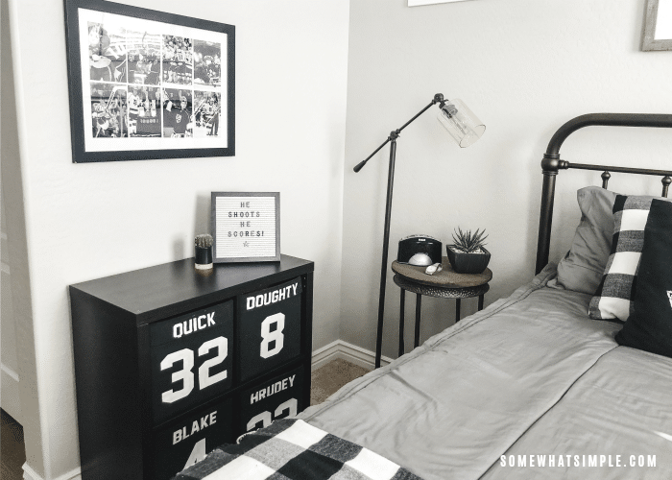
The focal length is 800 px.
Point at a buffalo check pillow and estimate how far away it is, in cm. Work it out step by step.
Pixel: (622, 259)
Endpoints: (609, 319), (636, 196)
Size in the image = sqrt((636 - 609)**2 + (319 - 196)**2) = 126 px
Real size ~ 45.5 cm
Depth = focal length * real size / size in the image = 800 * 45.5 / 126 = 288.9 cm
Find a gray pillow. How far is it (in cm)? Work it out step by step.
Pixel: (588, 242)
Endpoints: (577, 291), (602, 188)
Size in the image = sqrt((602 - 577)**2 + (291 - 188)**2) = 106 px
Real size ~ 41.7 cm
Depth = focal length * real size / size in the image = 800 * 41.7 / 106 = 314.7 cm
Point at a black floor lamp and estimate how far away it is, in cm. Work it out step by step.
Pixel: (461, 135)
Endpoints: (376, 368), (455, 99)
Size in the image = sqrt((455 - 376)**2 + (368 - 99)**2) = 280 px
Real size ~ 121.4 cm
Depth = focal length * real size / size in the image = 800 * 121.4 / 280 = 346.9 cm
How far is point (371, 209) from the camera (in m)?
4.211
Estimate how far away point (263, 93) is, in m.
3.691
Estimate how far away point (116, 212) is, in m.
3.172
